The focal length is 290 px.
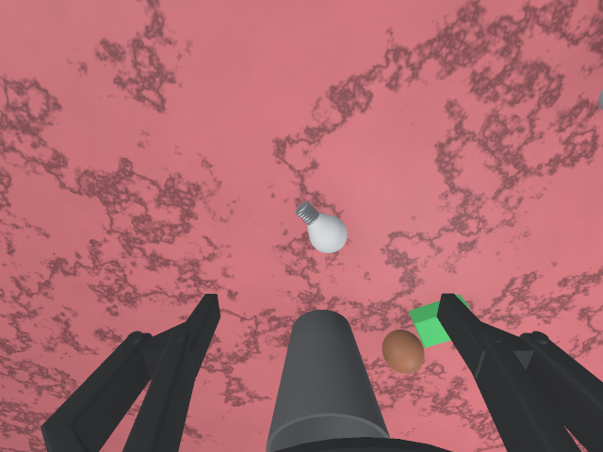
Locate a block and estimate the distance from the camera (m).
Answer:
(430, 324), 0.268 m

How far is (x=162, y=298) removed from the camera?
284mm

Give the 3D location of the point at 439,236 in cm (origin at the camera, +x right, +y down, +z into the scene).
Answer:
(12.0, 0.9, 25.0)

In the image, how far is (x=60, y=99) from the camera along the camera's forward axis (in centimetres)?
20.5

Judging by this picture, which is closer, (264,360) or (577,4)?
(577,4)

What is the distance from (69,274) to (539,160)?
41.8 centimetres

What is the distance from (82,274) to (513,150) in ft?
1.270

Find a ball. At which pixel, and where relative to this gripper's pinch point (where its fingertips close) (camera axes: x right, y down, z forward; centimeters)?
(402, 351), offset (8.2, 8.2, 14.0)

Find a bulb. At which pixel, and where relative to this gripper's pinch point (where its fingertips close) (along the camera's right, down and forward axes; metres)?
(323, 229), offset (0.005, -0.033, 0.092)

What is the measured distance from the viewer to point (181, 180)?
0.756 feet

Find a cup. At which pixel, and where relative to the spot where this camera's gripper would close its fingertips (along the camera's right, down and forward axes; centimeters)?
[323, 386], offset (0.4, 7.8, 7.6)

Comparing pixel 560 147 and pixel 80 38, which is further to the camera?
pixel 560 147

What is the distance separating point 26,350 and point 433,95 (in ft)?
1.562

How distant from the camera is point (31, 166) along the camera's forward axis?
22.7 cm

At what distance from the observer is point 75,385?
34.5 cm

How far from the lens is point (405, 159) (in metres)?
0.221

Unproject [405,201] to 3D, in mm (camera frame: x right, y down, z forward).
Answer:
(86, -20, 236)

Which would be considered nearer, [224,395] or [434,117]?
[434,117]

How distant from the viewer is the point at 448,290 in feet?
0.902

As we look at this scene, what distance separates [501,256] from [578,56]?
15.6 centimetres

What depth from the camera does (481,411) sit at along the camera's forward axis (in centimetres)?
35.6
